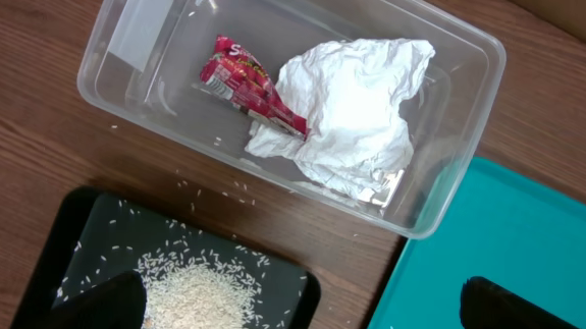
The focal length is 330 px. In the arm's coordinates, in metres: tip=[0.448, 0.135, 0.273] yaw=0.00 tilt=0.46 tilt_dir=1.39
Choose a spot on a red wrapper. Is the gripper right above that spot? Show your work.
Red wrapper: at (234, 75)
Spot straight below the gripper: (281, 200)
Offset right in the image: about -0.051 m
Offset up in the image: about 0.131 m
Image right, in the arm's axes = (cos(yaw), sin(yaw)) = (cos(0.00), sin(0.00)) = (1.000, 0.000)
Image up, in the arm's axes = (-sin(yaw), cos(yaw)) = (0.000, 1.000)
Move = offset right * image right + offset up * image up = -0.051 * (1.000, 0.000) + 0.131 * (0.000, 1.000) = (-0.051, 0.131) m
New position = tip + move = (0.448, 0.135) + (-0.051, 0.131) = (0.397, 0.266) m
Distance to move = sqrt((-0.051)^2 + 0.131^2) = 0.141 m
Lined up (within 0.02 m)? 0.141 >= 0.02, so no
